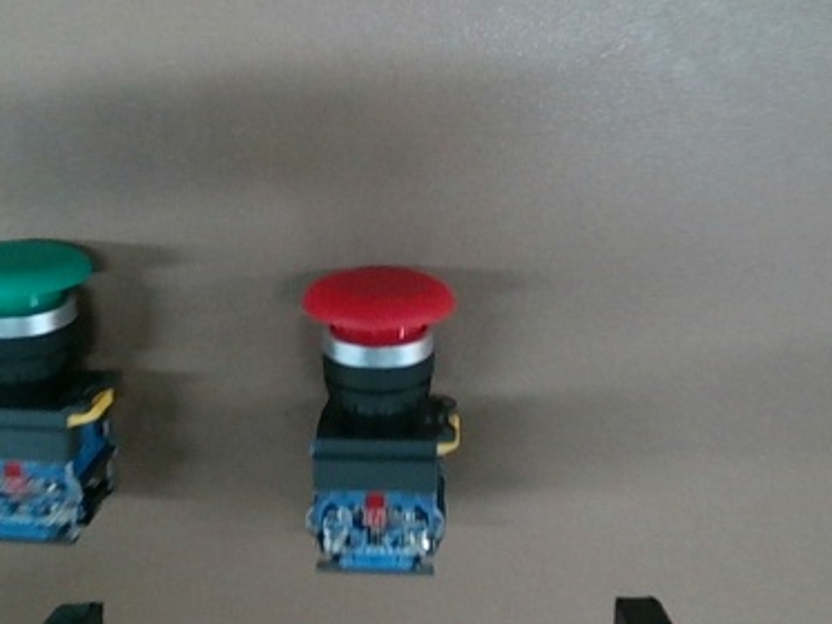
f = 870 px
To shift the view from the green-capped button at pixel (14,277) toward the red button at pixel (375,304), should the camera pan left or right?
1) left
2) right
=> 2) right
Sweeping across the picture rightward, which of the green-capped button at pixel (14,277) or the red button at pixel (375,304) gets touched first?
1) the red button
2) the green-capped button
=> 2) the green-capped button
